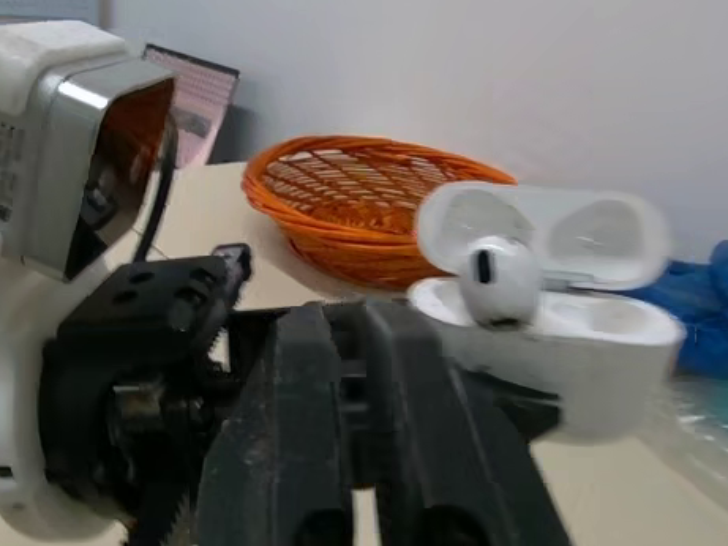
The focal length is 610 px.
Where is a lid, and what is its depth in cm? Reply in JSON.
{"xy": [562, 223], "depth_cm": 14.1}
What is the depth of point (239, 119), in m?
1.063
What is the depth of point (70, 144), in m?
0.110
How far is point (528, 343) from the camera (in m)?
0.120
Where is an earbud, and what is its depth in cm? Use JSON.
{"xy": [502, 287], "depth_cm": 12.1}
